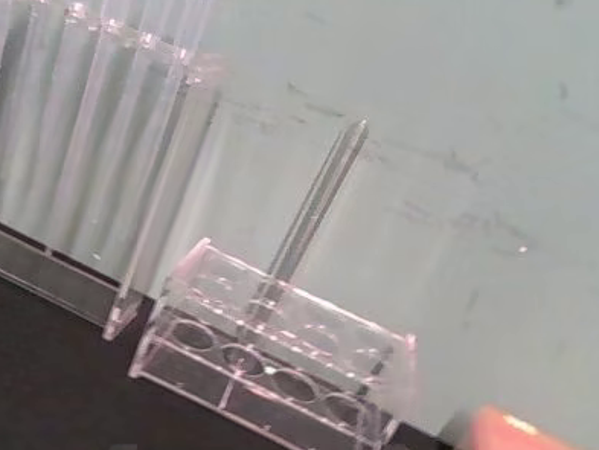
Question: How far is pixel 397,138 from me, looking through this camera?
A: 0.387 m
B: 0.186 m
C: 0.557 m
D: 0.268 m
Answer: A

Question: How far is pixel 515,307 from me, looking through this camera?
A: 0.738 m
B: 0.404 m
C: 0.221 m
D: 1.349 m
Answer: B

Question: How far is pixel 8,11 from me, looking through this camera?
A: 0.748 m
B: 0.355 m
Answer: B

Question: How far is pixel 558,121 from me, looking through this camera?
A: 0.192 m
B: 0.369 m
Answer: B

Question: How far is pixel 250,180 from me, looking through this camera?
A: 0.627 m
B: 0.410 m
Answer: B

